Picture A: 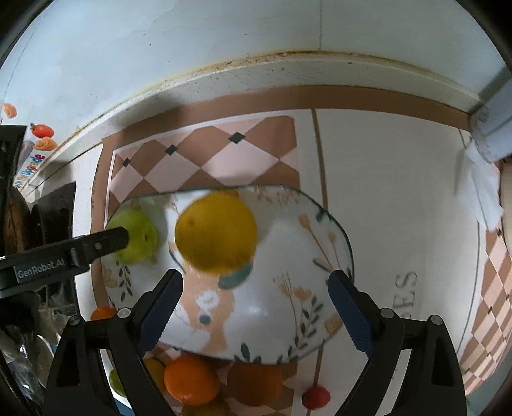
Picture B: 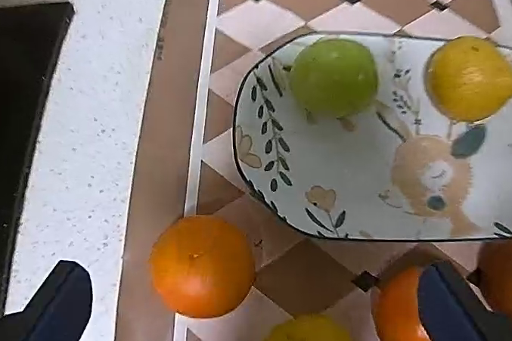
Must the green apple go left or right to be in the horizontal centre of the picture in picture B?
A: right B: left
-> B: left
